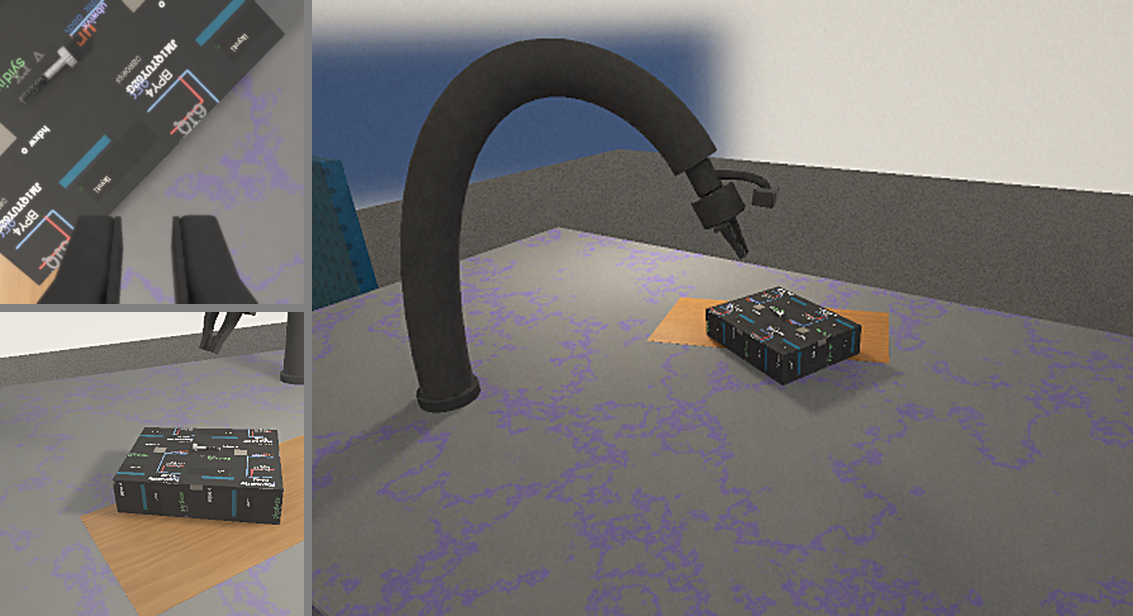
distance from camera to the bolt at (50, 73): 7.7 inches
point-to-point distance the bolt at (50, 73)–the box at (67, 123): 1.2 inches
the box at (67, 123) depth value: 8.2 inches
